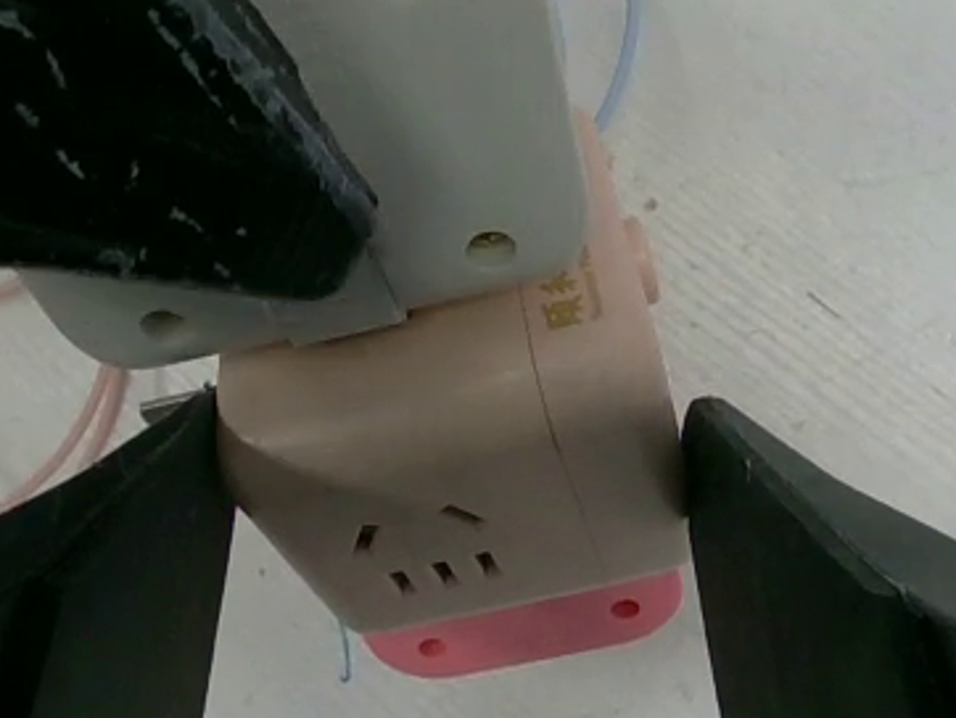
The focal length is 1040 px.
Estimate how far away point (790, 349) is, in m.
0.251
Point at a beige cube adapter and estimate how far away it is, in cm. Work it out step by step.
Position in the image: (471, 457)
Opposite edges: (221, 439), (652, 337)
Span in pixels = √((652 - 221)² + (439 - 337)²) = 443 px
Actual span ≈ 5.4 cm
Distance = focal length × actual span / span in pixels = 1040 × 5.4 / 443 = 12.7 cm
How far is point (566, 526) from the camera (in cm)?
14.0
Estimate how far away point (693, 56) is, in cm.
25.8
